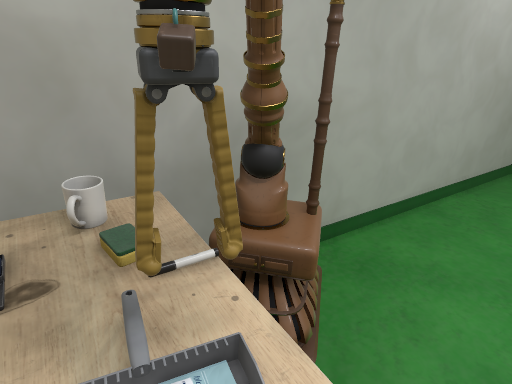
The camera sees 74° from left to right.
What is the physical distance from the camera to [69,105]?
1266 millimetres

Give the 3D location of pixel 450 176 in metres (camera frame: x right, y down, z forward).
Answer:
(1.790, -0.143, 3.135)

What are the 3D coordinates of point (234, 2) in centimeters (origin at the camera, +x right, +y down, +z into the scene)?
(-9.2, -81.2, 146.0)

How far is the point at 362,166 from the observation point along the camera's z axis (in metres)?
2.36

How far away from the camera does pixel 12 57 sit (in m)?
1.13

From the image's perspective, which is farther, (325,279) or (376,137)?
(376,137)

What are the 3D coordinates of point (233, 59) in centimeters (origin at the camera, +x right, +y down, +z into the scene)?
(-10.3, -60.4, 155.3)

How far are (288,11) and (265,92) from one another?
2.990 ft

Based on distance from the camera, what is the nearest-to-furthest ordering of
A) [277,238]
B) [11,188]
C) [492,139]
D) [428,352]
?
[277,238]
[11,188]
[428,352]
[492,139]

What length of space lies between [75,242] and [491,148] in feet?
12.69

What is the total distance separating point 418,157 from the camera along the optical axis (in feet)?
8.91

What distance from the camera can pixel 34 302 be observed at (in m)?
0.53

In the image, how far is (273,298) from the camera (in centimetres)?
117.0

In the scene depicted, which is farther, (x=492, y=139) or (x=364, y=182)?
(x=492, y=139)

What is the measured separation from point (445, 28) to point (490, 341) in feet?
6.39

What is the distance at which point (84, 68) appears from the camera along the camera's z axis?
1.25m

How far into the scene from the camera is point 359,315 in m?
1.77

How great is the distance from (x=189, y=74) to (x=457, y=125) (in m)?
3.14

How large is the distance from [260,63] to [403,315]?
1537 millimetres

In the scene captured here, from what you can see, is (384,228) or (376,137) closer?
(376,137)

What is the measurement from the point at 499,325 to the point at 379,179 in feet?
3.79

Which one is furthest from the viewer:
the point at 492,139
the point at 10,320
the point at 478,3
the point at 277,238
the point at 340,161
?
the point at 492,139

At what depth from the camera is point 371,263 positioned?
2195mm
